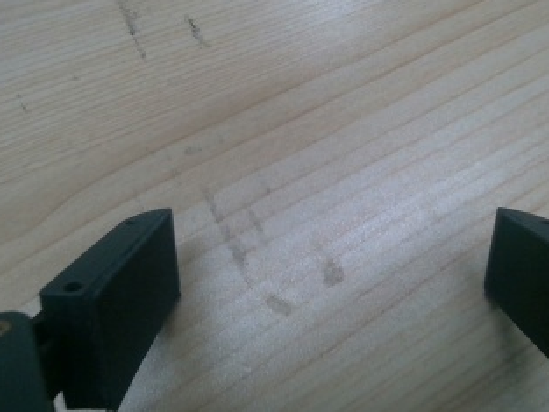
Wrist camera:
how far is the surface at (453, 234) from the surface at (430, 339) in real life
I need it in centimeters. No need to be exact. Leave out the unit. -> 3
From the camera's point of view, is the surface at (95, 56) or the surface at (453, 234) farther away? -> surface at (95, 56)
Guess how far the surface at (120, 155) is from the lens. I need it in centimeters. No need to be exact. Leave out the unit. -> 12
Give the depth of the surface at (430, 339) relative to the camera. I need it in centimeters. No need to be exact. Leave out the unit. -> 10
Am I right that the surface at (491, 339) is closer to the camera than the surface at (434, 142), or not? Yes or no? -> Yes.
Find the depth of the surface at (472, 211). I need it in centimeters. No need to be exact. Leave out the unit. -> 11
